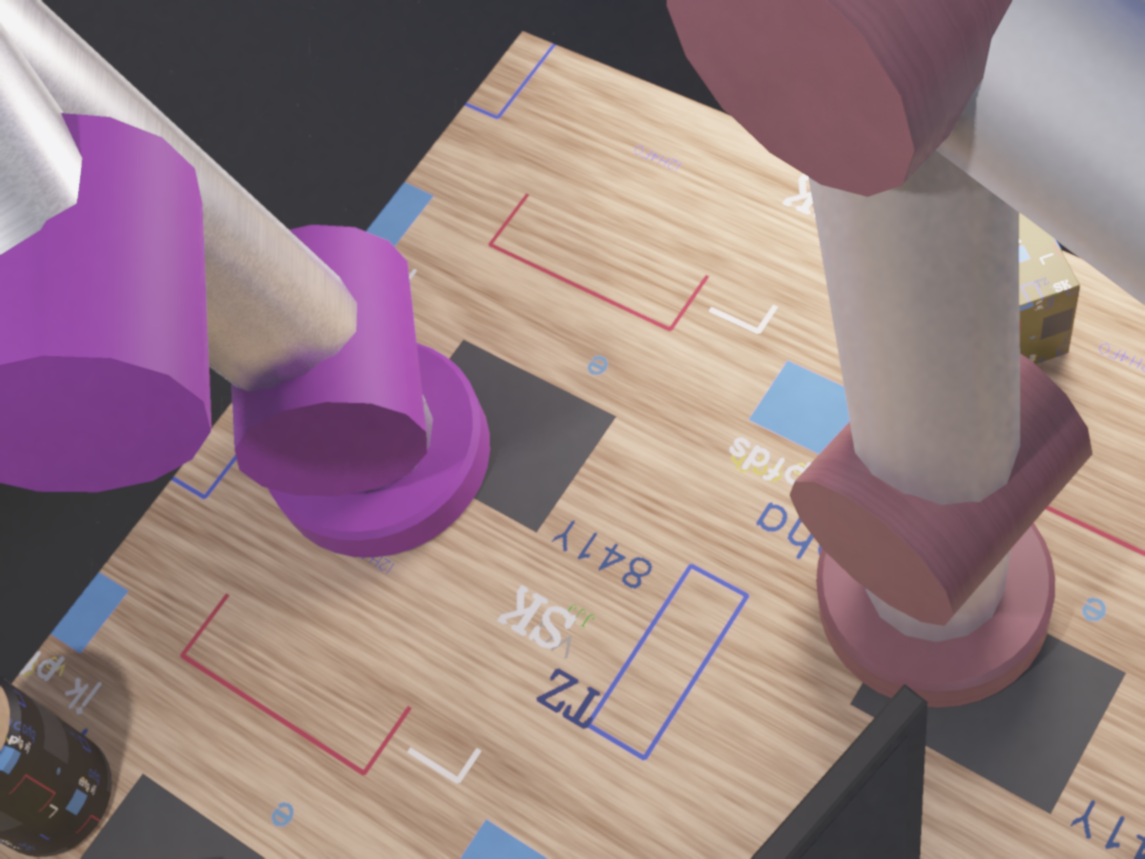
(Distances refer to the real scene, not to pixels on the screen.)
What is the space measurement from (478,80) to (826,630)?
156.6 cm

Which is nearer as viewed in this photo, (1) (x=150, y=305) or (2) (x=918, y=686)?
(1) (x=150, y=305)

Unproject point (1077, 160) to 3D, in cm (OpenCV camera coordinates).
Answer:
(15.6, -8.3, 51.5)

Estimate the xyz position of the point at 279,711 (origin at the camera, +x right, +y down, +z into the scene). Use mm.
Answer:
(-177, 170, 1005)

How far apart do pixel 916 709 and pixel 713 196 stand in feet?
2.34

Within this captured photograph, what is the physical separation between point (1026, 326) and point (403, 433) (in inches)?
14.60

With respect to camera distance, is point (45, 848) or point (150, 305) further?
point (45, 848)

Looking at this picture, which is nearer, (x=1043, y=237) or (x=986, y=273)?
(x=986, y=273)

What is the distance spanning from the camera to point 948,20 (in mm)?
490

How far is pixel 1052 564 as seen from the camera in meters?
0.93

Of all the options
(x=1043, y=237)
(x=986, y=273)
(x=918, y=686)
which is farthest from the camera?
(x=1043, y=237)

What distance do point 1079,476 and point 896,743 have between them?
1.892 ft

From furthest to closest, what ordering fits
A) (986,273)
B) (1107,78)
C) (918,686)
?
(918,686) > (986,273) > (1107,78)

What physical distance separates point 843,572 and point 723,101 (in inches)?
17.22

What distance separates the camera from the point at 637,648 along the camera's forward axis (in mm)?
985

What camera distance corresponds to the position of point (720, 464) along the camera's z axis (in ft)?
3.38

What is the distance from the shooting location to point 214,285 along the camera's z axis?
825 millimetres

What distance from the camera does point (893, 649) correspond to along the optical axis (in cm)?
92.1

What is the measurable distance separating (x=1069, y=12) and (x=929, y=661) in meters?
0.48

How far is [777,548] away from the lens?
1.00 metres

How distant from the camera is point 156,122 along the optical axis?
2.545 feet

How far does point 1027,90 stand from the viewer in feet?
1.67

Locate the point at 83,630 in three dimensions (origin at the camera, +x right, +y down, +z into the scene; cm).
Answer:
(-31.0, 12.7, 105.4)
